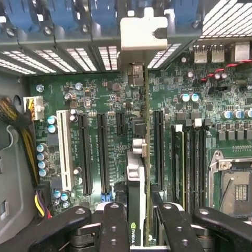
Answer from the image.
Is the separation between the empty CPU socket seen at (241, 192) and the camera under 100 millimetres? Yes or no? no
Is the separation between pixel (51, 214) and the camera under 400 millimetres? Yes or no? yes
Is the separation between the green motherboard seen at (109, 94) and the camera under 100 millimetres? Yes or no? no
Is the separation between pixel (245, 103) and the camera under 600 millimetres? Yes or no? yes
Is the separation between pixel (48, 36) and the camera under 200 millimetres? Yes or no? yes
Is the separation between pixel (63, 7) and the camera under 200 millimetres? Yes or no? yes
